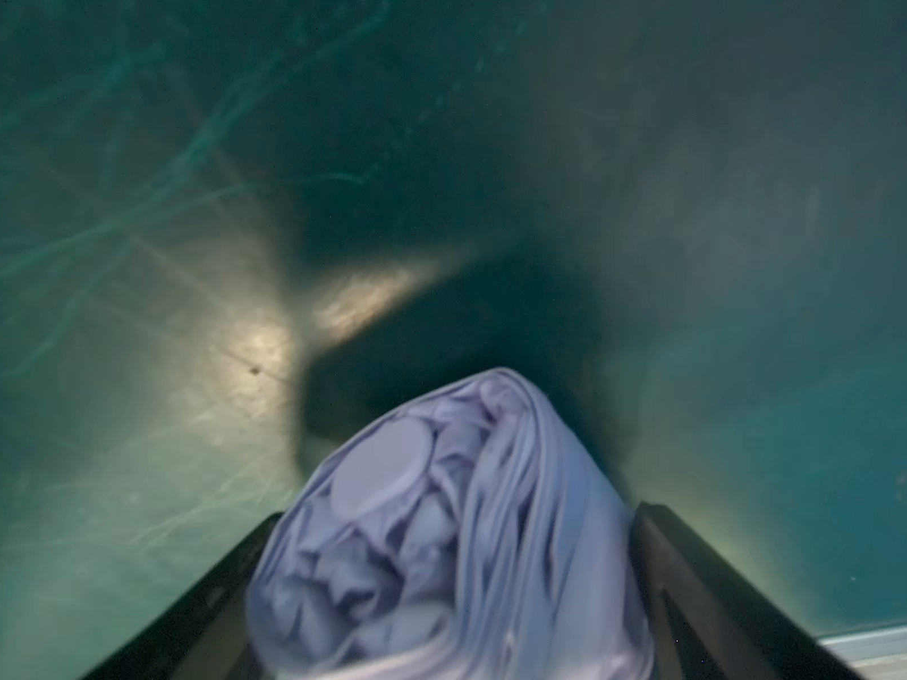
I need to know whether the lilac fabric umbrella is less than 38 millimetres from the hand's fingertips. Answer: yes
